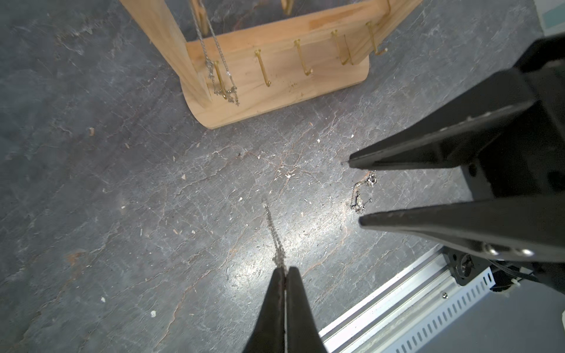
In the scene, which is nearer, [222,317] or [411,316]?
[222,317]

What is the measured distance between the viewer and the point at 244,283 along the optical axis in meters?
0.270

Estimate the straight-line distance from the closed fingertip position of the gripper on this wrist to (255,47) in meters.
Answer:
0.174

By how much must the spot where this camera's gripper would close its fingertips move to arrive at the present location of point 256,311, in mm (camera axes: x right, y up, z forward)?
(-39, -132, 179)

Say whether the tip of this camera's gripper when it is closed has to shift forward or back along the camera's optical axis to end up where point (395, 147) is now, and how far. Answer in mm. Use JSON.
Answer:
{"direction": "forward", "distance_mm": 24}

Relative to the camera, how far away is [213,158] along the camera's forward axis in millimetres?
258

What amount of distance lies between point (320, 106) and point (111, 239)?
0.312 metres

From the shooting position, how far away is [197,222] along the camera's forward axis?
25.6cm

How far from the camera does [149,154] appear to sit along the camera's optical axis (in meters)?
0.243

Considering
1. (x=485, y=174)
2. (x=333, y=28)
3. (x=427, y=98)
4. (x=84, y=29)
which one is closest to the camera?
(x=485, y=174)

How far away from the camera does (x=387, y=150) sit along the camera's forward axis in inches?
4.80

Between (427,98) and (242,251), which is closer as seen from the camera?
(242,251)

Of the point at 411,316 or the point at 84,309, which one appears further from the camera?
the point at 411,316

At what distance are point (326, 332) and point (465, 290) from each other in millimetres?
254

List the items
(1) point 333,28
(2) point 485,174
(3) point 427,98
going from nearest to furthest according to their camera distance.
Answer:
(2) point 485,174 → (1) point 333,28 → (3) point 427,98

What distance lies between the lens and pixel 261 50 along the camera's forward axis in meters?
0.181

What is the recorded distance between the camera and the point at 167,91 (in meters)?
0.245

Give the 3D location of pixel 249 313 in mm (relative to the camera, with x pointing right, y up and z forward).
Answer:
(-49, -184, 272)

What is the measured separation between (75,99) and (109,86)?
3.8cm

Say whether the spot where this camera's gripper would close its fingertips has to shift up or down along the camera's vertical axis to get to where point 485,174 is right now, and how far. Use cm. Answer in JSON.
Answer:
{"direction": "up", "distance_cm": 4.8}

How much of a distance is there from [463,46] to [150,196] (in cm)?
52.3

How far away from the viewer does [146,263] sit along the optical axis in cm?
24.7

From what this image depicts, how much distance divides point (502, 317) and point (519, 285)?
0.206ft

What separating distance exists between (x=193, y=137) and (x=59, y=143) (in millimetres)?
144

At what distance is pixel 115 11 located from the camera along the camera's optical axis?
0.760 feet

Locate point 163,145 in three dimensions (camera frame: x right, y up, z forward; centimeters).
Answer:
(-15.1, 3.0, 24.6)

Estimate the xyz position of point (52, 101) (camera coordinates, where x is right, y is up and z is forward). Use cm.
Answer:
(-26.3, 7.3, 22.3)
